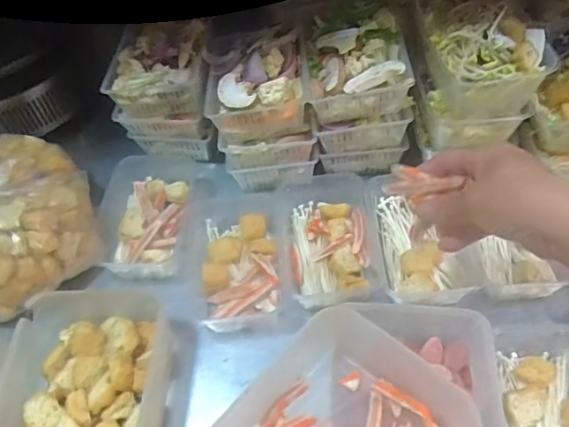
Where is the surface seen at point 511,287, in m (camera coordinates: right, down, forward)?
(0.239, 0.077, 0.557)

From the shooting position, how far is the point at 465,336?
510 mm

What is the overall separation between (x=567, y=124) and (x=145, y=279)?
497 millimetres

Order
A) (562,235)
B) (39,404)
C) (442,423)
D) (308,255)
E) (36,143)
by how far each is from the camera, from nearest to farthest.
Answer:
(562,235)
(442,423)
(39,404)
(308,255)
(36,143)

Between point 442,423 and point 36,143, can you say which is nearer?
point 442,423

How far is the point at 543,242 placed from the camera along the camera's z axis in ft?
1.092

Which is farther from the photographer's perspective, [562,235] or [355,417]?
[355,417]

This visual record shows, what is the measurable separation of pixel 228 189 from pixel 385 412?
381mm

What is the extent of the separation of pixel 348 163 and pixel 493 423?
337mm

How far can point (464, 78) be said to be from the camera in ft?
1.743

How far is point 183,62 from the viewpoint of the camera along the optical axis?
62.9cm

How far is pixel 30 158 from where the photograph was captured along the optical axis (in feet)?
2.189

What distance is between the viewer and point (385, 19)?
0.597 metres

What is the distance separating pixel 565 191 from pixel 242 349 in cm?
36.7

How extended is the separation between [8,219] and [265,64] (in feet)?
1.087

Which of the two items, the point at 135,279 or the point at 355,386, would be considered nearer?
the point at 355,386

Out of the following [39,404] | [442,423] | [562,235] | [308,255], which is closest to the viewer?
[562,235]

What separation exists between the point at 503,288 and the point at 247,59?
1.245ft

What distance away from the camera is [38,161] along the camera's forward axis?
2.188 feet

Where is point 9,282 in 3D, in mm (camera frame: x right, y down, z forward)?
(-296, 74, 572)

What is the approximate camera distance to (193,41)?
64.6 centimetres

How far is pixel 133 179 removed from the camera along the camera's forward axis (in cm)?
68.8

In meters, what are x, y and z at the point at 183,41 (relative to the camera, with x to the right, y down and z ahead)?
(-0.122, -0.209, 0.643)
